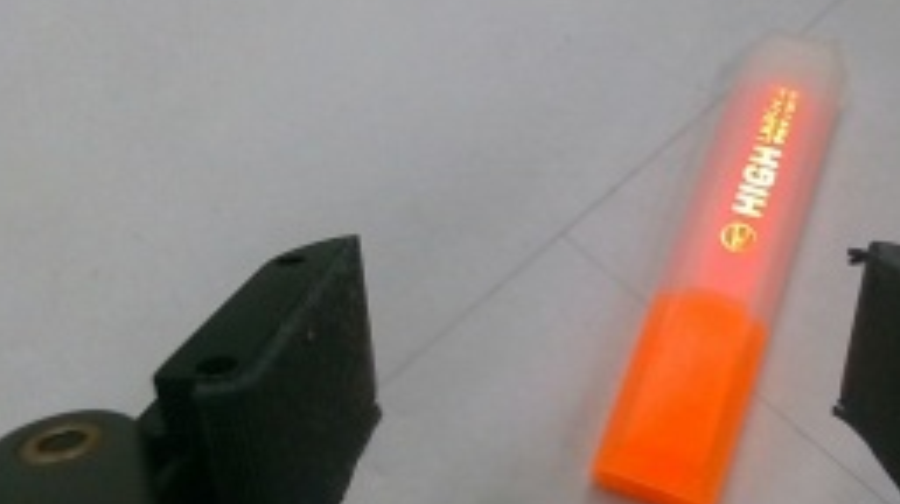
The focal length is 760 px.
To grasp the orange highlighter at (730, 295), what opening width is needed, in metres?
0.023 metres

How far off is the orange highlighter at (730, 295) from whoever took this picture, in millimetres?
151 millimetres

